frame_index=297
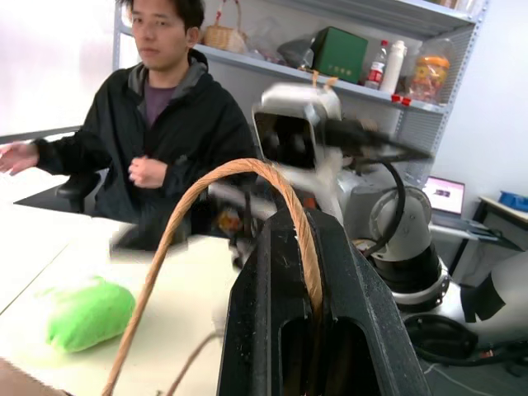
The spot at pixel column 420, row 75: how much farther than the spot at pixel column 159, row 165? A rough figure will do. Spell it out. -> Fifty-eight centimetres
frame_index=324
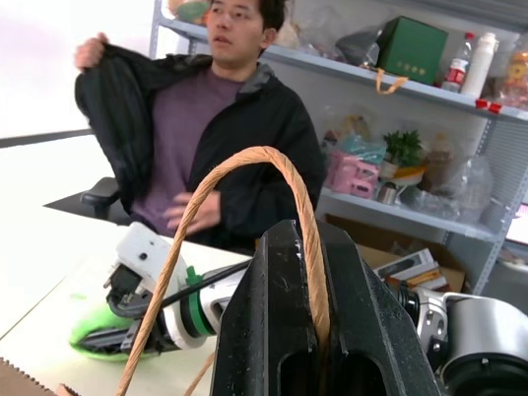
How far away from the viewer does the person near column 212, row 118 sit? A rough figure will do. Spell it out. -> Ninety-two centimetres
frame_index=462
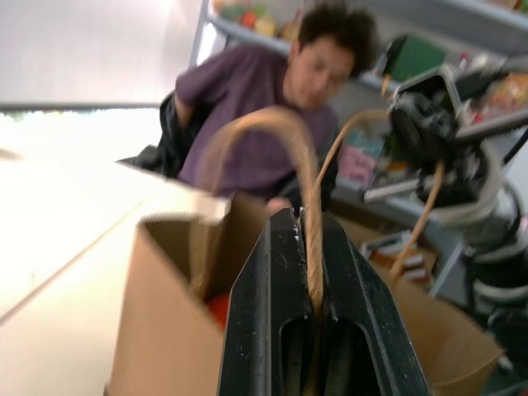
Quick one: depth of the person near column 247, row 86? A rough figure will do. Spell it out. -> Eighty-six centimetres
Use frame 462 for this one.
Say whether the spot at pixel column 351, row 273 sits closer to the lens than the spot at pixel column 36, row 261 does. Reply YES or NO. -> YES
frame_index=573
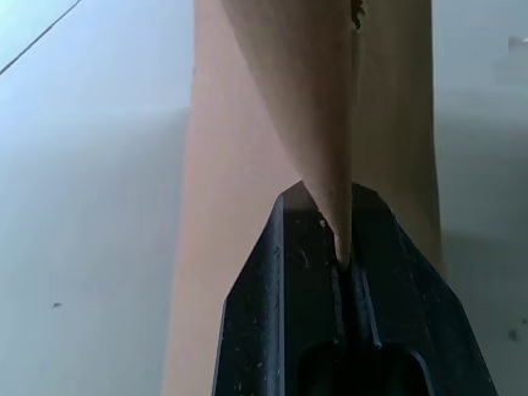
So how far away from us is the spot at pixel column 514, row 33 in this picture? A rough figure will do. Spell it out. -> Thirty-five centimetres
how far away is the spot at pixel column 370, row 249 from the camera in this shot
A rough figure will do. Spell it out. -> Seven centimetres
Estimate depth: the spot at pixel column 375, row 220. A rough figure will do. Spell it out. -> Seven centimetres
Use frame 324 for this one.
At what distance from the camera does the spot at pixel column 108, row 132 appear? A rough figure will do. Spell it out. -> Ninety centimetres
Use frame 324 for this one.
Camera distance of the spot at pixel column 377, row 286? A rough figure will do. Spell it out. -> Seven centimetres
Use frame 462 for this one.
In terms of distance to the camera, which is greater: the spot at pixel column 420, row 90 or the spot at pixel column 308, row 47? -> The spot at pixel column 308, row 47
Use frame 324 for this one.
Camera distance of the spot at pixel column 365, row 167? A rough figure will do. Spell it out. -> One hundred fifty-two centimetres
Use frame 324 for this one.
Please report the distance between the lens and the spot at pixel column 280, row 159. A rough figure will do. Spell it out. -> Ten centimetres
